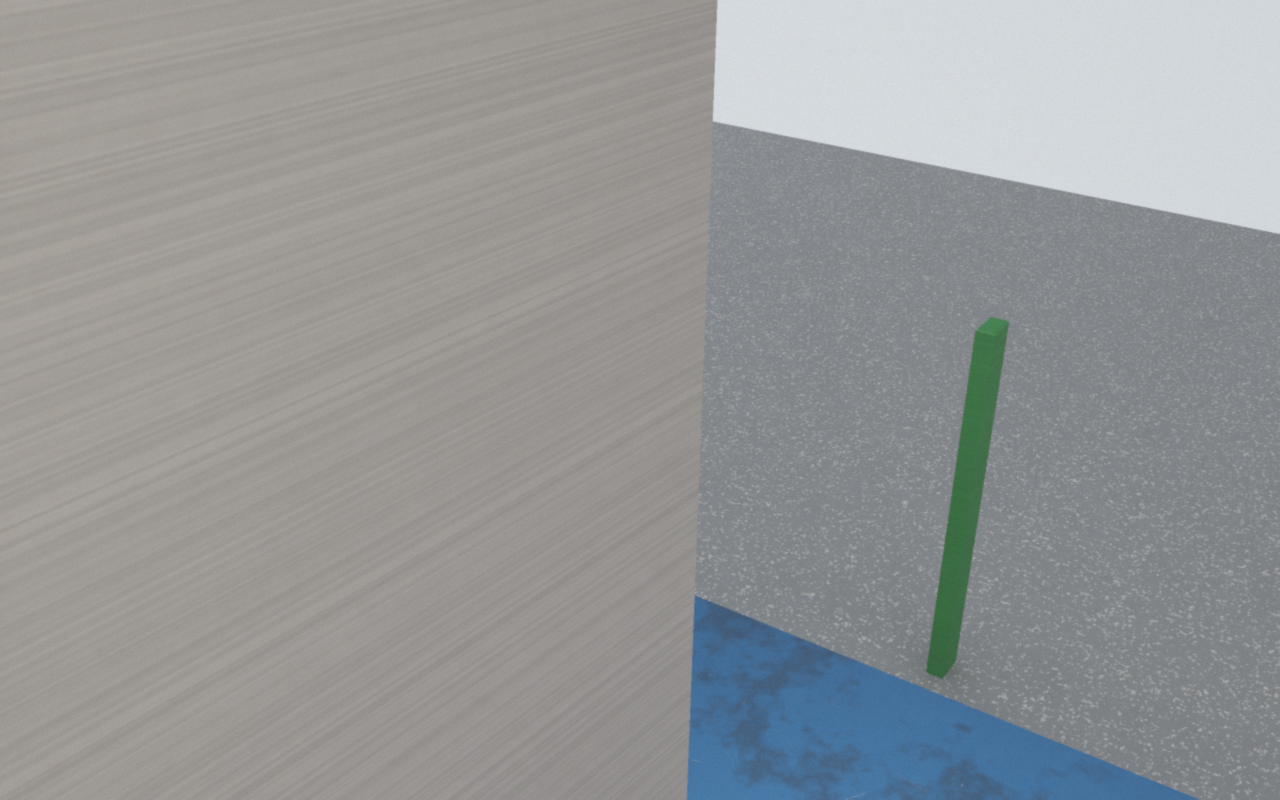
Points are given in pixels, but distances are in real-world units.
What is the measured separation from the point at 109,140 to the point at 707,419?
295.4 centimetres

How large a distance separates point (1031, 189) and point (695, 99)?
4.58 meters

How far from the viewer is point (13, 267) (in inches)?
7.57

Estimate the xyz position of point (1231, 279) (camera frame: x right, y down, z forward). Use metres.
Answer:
(1.754, -0.357, 3.935)

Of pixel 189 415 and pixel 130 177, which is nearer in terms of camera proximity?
pixel 130 177

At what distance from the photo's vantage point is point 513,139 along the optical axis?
26.4cm

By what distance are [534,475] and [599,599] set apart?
5.3 cm

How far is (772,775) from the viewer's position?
0.86 meters

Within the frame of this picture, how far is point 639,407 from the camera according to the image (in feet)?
1.08

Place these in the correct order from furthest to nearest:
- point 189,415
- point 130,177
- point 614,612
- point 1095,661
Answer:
point 1095,661 → point 614,612 → point 189,415 → point 130,177

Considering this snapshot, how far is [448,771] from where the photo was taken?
0.31 meters

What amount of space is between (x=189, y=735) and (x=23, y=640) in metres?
0.04

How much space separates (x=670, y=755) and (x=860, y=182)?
4.43 metres

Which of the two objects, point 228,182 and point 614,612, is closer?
point 228,182

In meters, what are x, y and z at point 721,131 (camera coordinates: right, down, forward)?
(0.319, -1.051, 5.194)

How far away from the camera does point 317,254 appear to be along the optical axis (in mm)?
235

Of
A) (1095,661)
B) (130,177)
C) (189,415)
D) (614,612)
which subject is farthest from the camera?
(1095,661)

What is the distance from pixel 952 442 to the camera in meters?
3.06

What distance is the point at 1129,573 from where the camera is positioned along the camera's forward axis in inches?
102.75

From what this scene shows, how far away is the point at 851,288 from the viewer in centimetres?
384.1

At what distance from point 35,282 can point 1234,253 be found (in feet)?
14.42

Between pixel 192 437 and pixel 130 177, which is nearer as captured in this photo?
pixel 130 177

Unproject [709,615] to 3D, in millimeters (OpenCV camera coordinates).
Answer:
(53, 163, 1004)
